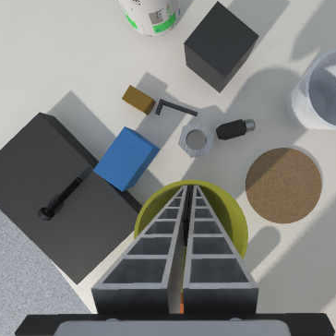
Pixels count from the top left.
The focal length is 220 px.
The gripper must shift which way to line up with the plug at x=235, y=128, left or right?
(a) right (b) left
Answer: a
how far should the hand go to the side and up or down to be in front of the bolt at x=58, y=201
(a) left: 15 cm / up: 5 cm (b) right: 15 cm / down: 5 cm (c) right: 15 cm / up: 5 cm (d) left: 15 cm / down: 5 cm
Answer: d
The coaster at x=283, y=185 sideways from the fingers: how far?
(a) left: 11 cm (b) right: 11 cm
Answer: b
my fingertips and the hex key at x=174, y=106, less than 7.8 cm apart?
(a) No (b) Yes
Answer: a
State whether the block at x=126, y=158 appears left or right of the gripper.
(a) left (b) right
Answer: a
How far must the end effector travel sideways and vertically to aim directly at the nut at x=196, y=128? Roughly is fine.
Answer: Right: 0 cm / up: 2 cm
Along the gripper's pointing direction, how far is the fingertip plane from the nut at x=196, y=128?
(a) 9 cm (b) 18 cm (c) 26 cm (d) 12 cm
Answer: d
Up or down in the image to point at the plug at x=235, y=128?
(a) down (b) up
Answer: b
